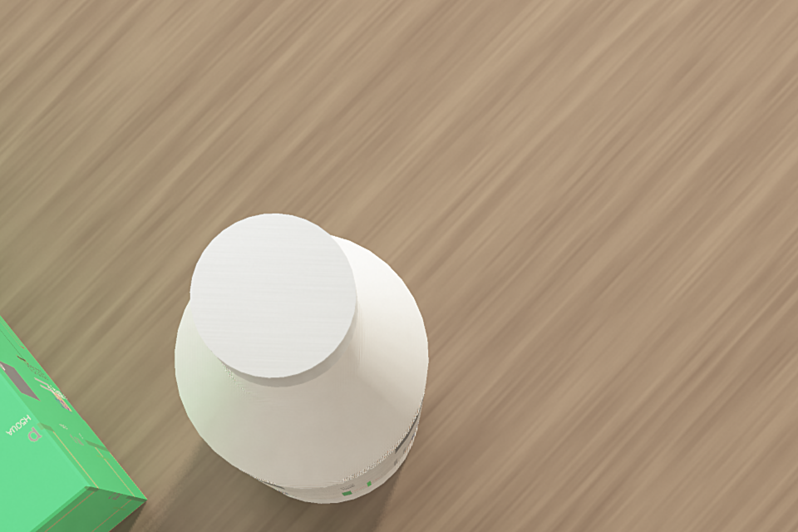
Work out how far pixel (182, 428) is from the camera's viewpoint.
About 52.3 cm.
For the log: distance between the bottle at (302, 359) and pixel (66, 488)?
About 14.8 cm.
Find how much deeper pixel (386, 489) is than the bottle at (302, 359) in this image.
About 22.5 cm.
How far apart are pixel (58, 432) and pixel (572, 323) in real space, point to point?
About 17.3 cm.
